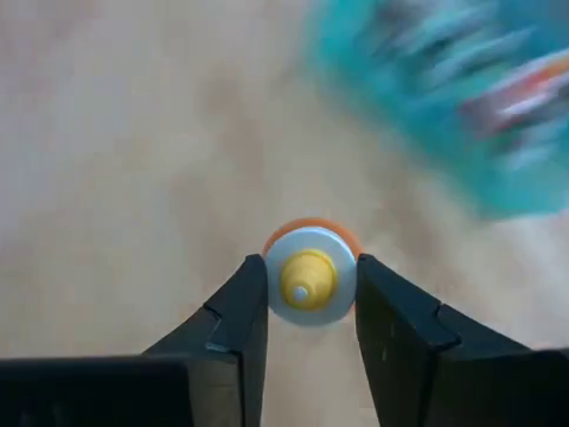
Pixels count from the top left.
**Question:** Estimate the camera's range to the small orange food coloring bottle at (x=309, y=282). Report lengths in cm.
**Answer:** 9.4 cm

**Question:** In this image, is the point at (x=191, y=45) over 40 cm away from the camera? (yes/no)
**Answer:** No

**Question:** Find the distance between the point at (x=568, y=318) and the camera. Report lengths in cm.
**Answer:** 34.7 cm

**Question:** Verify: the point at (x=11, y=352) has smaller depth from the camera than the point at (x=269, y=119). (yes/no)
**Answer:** Yes

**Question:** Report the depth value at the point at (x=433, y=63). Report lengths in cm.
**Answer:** 30.9 cm

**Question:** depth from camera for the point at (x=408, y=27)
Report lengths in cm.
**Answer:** 30.4 cm

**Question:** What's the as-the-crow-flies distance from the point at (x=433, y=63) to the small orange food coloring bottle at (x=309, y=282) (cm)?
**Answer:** 27.9 cm

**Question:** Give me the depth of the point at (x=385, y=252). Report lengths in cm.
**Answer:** 30.9 cm

